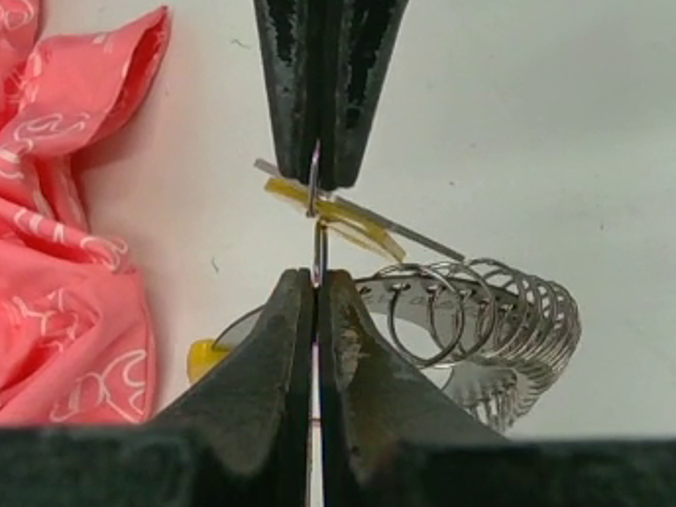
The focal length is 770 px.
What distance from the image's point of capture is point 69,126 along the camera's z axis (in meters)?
0.42

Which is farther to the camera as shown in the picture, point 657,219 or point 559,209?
point 559,209

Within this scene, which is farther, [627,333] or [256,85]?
[256,85]

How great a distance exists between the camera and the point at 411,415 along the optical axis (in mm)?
82

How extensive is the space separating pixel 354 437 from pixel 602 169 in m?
0.28

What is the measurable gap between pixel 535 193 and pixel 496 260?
0.111 feet

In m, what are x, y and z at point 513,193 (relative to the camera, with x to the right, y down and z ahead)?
(0.078, -0.027, 0.339)

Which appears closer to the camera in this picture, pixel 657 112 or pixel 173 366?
pixel 657 112

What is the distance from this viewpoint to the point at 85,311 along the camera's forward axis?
377 millimetres

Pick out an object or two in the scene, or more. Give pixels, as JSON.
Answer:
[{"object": "keyring", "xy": [472, 325]}]

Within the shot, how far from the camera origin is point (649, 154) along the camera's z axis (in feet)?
1.03

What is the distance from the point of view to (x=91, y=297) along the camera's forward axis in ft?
1.22

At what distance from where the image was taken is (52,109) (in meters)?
0.44

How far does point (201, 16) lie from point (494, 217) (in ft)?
0.79

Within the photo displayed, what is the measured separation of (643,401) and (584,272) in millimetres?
55

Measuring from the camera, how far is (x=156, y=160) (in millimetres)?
455

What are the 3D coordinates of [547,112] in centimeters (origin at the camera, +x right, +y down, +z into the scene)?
(9.4, -6.3, 34.2)

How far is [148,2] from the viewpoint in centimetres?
50.1
